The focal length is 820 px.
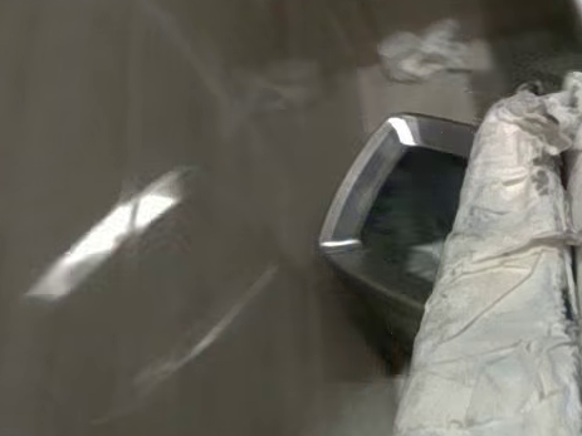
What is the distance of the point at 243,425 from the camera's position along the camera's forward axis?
0.562m

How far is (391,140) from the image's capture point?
78.9cm

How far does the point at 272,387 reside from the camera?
0.624 m

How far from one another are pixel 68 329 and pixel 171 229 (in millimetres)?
132

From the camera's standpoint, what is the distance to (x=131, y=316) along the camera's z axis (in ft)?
1.480

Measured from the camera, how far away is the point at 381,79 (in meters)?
1.197

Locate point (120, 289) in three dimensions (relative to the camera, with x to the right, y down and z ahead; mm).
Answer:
(-82, 35, 445)

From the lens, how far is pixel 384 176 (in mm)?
792

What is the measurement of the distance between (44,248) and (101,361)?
63mm

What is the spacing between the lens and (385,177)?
0.794 metres

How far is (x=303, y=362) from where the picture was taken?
696 millimetres

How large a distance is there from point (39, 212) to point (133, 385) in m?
0.104

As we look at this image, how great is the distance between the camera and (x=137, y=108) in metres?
0.505

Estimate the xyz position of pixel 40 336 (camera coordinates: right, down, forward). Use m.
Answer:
(-0.100, 0.048, 0.376)

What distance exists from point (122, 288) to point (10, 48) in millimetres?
129

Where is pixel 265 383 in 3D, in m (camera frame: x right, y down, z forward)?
(-0.014, 0.116, 0.610)
